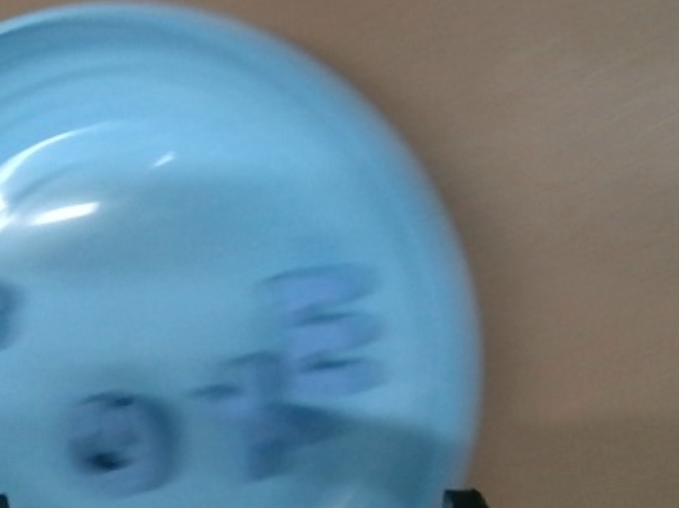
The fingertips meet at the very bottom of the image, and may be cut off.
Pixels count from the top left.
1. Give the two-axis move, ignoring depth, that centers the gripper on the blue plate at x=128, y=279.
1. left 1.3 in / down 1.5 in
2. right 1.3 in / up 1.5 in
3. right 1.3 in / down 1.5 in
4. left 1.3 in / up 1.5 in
4
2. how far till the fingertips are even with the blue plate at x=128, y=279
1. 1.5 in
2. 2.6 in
2
